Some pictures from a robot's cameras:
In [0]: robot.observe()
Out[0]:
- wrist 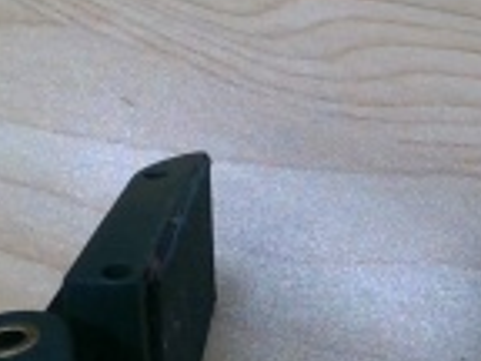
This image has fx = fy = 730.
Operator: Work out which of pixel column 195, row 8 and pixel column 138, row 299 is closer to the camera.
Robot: pixel column 138, row 299
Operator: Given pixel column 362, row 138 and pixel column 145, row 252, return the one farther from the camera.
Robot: pixel column 362, row 138
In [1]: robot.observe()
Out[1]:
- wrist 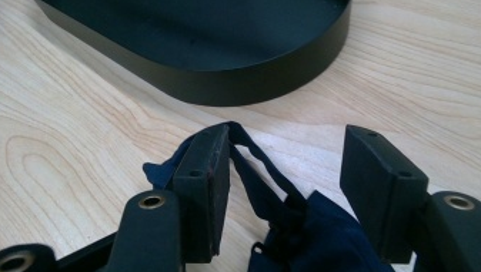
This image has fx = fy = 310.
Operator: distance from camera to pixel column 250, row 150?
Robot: 162 mm
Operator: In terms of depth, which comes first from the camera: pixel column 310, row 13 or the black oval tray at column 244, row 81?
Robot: the black oval tray at column 244, row 81
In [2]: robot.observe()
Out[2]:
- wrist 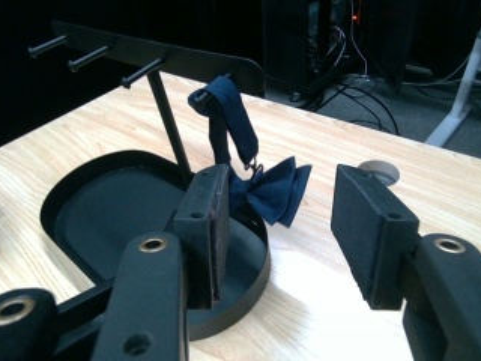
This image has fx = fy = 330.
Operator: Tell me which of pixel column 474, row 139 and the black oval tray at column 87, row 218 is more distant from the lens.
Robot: pixel column 474, row 139
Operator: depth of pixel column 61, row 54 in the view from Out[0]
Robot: 136 mm
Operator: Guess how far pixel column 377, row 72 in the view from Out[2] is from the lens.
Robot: 1759 mm
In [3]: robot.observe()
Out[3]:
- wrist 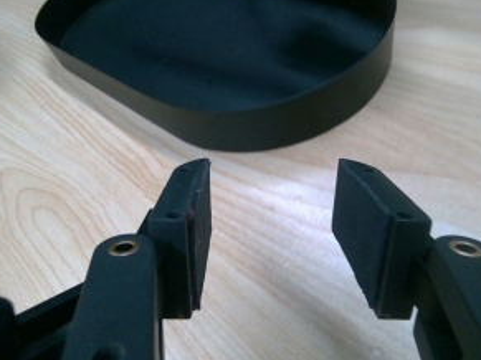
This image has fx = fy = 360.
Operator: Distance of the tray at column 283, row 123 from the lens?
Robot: 166 mm
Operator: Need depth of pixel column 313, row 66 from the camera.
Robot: 210 mm
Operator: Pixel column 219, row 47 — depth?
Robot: 247 mm
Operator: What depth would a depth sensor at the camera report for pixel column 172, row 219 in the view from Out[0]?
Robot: 81 mm
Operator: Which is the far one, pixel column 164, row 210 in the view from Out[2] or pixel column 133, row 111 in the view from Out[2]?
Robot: pixel column 133, row 111 in the view from Out[2]
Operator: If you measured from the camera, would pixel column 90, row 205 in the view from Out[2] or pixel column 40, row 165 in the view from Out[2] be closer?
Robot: pixel column 90, row 205 in the view from Out[2]
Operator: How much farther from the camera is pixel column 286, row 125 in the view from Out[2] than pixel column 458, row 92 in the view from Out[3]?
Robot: 316 mm
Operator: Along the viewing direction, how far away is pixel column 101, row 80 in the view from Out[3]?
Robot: 227 mm
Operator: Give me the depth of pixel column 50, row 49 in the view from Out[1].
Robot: 249 mm
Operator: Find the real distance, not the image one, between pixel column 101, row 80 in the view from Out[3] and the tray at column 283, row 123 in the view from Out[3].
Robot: 130 mm
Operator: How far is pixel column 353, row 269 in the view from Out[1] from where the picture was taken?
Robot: 115 mm
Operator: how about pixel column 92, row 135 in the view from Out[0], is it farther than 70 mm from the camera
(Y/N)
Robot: Y
